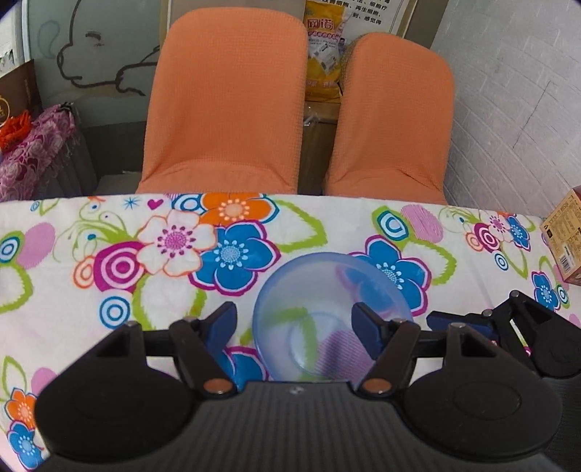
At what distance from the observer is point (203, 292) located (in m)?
0.187

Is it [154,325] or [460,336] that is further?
[154,325]

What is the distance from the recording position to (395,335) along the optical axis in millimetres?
86

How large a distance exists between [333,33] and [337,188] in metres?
0.614

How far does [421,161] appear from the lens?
0.721 metres

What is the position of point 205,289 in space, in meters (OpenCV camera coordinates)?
(-0.070, 0.035, 0.190)

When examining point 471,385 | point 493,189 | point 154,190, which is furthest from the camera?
point 493,189

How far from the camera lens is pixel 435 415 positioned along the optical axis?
4.6 cm

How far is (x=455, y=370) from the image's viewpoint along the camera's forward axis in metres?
0.059

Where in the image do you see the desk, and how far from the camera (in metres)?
[109, 261], 0.182 metres

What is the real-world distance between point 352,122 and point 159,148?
1.557 feet

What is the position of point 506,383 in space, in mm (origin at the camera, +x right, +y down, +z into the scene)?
(55, 38, 48)

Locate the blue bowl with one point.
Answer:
(327, 312)

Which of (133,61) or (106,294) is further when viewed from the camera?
(133,61)

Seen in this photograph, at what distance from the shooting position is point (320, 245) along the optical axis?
0.770ft

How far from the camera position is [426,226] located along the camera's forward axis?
28.1cm

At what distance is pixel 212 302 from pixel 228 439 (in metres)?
0.150

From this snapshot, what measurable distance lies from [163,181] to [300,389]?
636 millimetres

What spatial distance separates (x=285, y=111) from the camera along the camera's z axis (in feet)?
1.784
